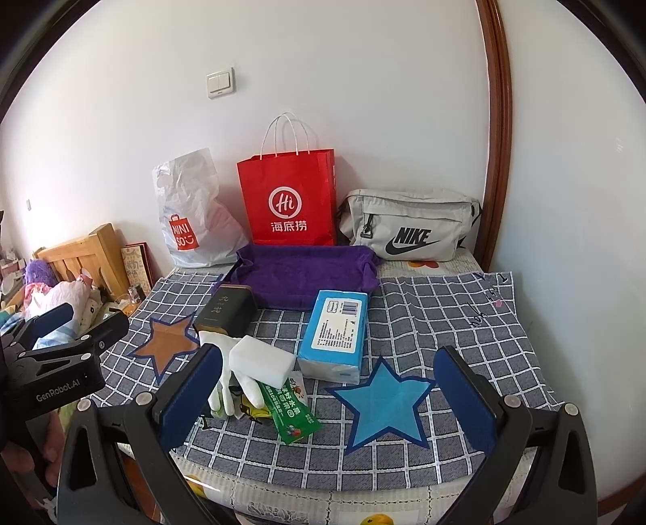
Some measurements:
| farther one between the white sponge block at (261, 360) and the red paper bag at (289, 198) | red paper bag |
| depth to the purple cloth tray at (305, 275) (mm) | 598 |
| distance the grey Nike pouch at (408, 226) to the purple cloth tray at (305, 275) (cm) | 28.1 |
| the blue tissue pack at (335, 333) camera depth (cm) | 37.1 |
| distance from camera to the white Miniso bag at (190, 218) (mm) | 543 |
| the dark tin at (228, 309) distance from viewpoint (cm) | 42.1 |
